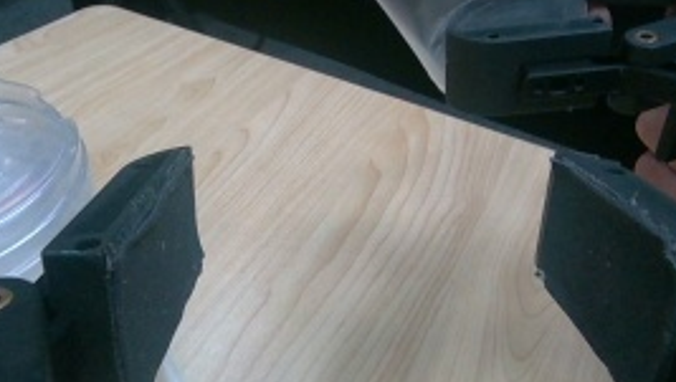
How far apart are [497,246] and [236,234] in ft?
0.523

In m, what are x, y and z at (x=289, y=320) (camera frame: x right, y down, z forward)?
(-0.025, 0.067, 0.287)

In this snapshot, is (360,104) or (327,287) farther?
(360,104)

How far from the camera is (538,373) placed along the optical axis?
0.279 m

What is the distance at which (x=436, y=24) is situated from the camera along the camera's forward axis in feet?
0.485

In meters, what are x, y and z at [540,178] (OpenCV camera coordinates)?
(0.146, -0.009, 0.401)

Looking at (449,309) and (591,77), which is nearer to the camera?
(591,77)

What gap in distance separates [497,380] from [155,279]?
23.3cm

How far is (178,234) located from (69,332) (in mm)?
26

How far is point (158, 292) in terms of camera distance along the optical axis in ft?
0.273

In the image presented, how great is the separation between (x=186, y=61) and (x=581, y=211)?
1.430 feet

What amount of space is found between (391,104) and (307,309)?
0.218 metres

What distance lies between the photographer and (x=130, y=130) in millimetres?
394

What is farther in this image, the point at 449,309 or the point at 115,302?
the point at 449,309

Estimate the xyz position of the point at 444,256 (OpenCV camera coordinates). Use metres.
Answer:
(0.063, 0.039, 0.332)

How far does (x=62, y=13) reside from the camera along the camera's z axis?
1809 millimetres

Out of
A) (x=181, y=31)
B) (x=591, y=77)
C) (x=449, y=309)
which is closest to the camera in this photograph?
(x=591, y=77)

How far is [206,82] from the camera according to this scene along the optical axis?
1.479 ft

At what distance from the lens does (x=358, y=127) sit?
16.70 inches

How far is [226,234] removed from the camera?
1.075 ft

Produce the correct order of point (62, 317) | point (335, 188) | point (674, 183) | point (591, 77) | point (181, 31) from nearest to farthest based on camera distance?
point (62, 317) → point (591, 77) → point (674, 183) → point (335, 188) → point (181, 31)

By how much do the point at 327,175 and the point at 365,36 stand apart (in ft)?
3.165

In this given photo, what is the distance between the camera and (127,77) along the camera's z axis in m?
0.446
